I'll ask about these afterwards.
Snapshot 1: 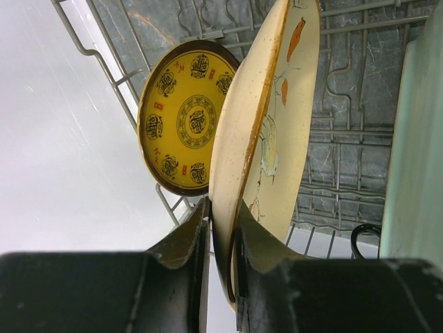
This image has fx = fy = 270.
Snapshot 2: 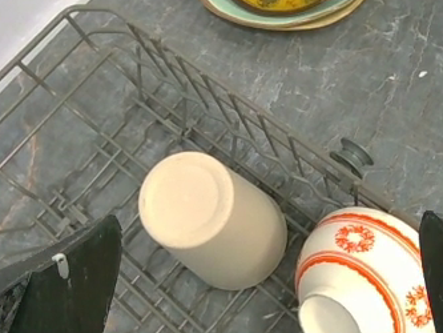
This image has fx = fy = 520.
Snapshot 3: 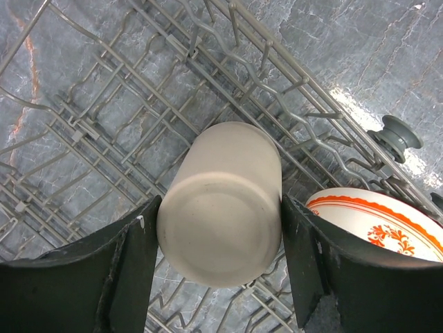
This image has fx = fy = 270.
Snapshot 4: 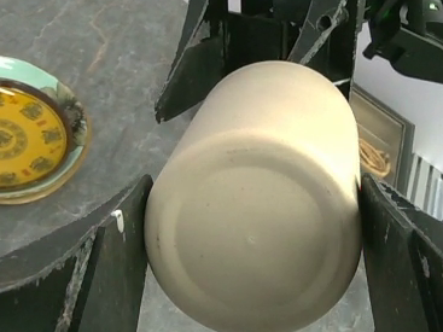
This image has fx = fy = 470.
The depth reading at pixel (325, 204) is 4.9 in.
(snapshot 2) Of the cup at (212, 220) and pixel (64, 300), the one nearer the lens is pixel (64, 300).
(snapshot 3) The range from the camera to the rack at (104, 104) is 10.4 in.
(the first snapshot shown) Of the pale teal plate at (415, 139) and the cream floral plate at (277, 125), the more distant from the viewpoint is the cream floral plate.
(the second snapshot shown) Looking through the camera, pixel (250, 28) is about 20.6 in away.
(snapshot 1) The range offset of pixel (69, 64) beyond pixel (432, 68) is 9.8 in.
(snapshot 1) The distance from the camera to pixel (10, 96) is 12.0 in.
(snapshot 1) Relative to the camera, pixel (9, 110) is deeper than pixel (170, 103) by 2.3 in.
